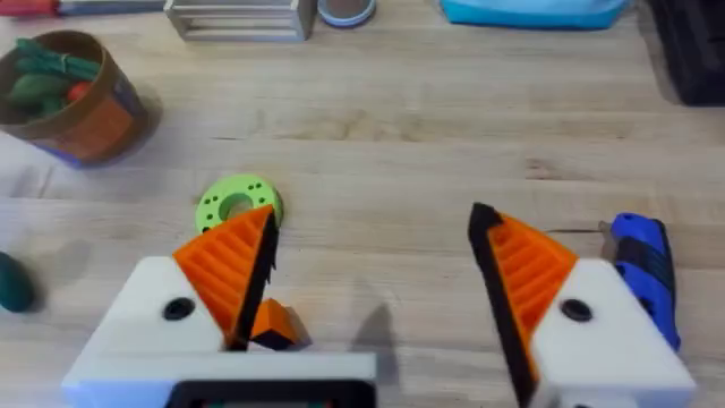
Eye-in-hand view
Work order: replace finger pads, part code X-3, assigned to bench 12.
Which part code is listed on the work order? X-3
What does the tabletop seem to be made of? It looks like light-coloured wood, or a surface with a wood-grain finish.
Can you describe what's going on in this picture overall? A gripper with two white fingers and orange ridged pads is held open over a light wooden surface. Scattered around are a lime green ring with holes, an orange block, a blue and black object, and a pot holding what look like toy vegetables. A few more items, including a grey slotted tray and something bright blue, sit along the far edge.
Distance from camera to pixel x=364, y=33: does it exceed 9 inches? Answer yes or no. Yes.
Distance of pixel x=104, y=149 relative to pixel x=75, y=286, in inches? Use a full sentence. The segment joining pixel x=75, y=286 and pixel x=104, y=149 has a length of 6.2 inches.
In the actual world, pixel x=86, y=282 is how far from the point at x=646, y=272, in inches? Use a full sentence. A straight line from pixel x=86, y=282 to the point at x=646, y=272 would be 21.4 inches long.
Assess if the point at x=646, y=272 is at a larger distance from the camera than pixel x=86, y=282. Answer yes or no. No.
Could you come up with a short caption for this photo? An open gripper reaches over a table of colourful odds and ends.
